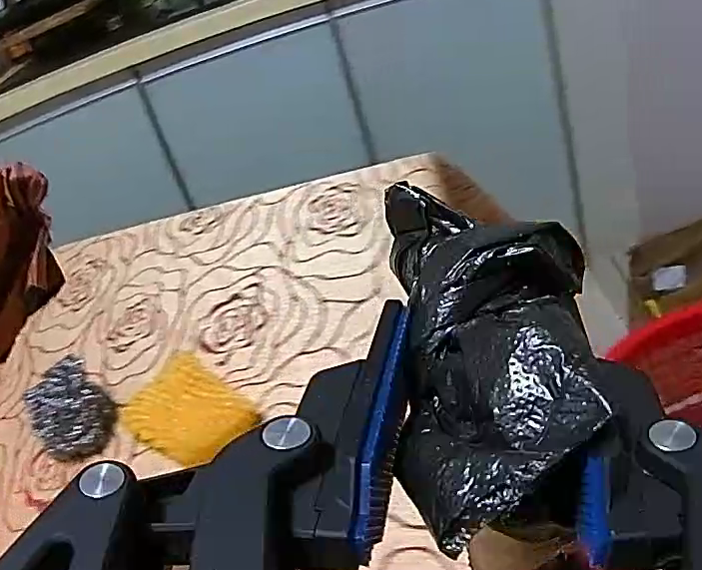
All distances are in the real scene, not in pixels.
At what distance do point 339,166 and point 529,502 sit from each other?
1.08m

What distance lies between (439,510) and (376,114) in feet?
3.45

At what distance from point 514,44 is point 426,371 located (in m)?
1.05

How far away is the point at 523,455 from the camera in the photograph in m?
0.08

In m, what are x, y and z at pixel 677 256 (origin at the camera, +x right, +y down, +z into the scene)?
(0.573, -0.037, 0.981)

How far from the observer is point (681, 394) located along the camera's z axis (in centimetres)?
34.0

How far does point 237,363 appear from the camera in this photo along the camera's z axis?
0.41 metres

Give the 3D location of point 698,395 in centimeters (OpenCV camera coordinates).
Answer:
(21.3, 7.9, 34.1)

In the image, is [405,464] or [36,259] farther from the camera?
[36,259]

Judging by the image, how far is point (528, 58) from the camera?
1.03 metres

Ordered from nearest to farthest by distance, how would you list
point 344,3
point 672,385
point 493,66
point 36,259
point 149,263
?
1. point 36,259
2. point 672,385
3. point 149,263
4. point 344,3
5. point 493,66

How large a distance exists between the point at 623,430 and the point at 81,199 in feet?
3.98

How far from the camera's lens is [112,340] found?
46.9 cm

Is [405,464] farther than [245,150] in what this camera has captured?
No

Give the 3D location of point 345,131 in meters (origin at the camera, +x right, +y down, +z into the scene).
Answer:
(-0.014, -0.276, 1.094)

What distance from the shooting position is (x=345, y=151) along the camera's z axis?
1118 millimetres

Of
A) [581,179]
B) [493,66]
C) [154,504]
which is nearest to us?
[154,504]

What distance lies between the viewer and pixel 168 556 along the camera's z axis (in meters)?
0.08

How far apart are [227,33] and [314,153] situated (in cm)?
27.1

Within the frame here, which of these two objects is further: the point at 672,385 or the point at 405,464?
the point at 672,385

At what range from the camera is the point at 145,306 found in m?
0.49

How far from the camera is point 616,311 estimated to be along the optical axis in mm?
1205
